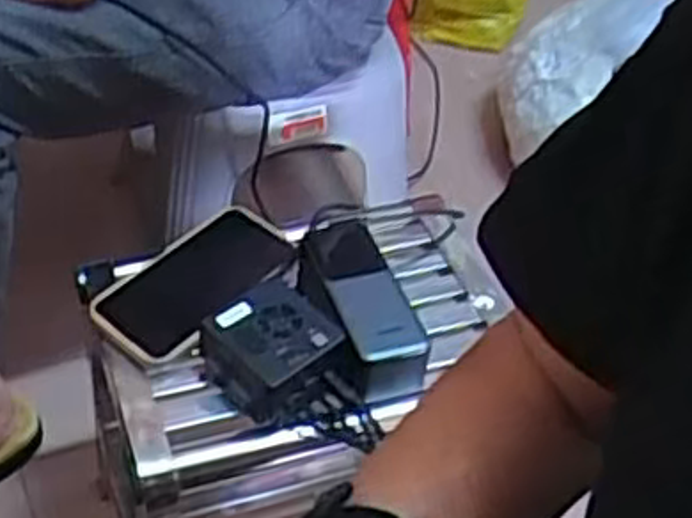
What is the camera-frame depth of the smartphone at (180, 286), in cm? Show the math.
Edges: (115, 344), (272, 226)
Physical size across the view: about 15.1 cm
Apparent size = sqrt((272 - 115)^2 + (344 - 226)^2) = 196 px
Focal length: about 1090 px
Depth = focal length * physical size / apparent size = 1090 * 15.1 / 196 = 84.0 cm
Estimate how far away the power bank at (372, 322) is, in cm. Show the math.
Edges: (325, 227), (404, 396)
Physical size across the view: about 13.6 cm
Apparent size = sqrt((404 - 325)^2 + (396 - 227)^2) = 187 px
Depth = focal length * physical size / apparent size = 1090 * 13.6 / 187 = 79.3 cm
